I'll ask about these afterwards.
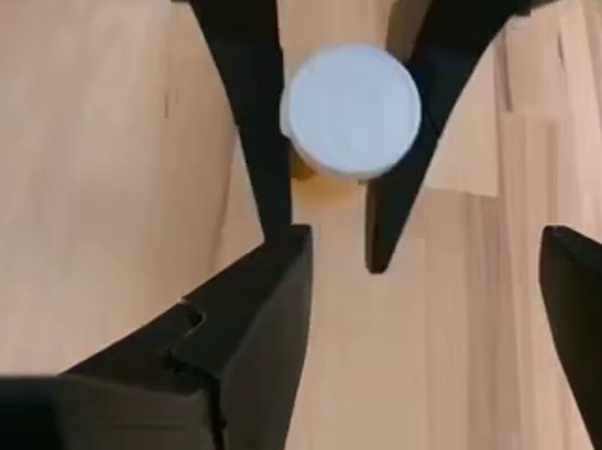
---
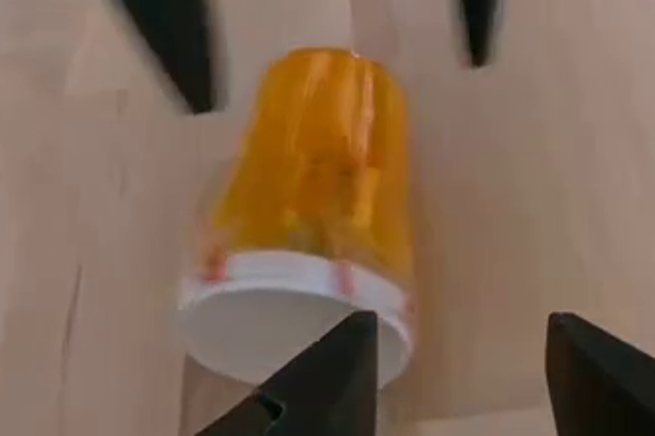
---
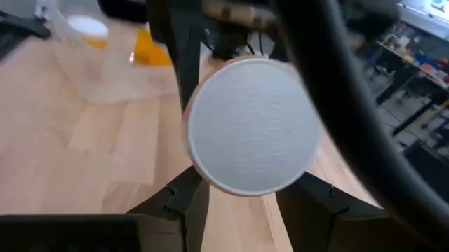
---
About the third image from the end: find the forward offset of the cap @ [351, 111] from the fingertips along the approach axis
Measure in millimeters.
around 13 mm
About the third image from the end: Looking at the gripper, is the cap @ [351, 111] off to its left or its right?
left
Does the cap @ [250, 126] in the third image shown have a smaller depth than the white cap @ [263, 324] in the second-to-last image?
yes
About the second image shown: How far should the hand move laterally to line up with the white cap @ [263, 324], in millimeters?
left: 35 mm
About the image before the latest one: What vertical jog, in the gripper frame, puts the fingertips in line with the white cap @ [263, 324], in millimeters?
up: 3 mm
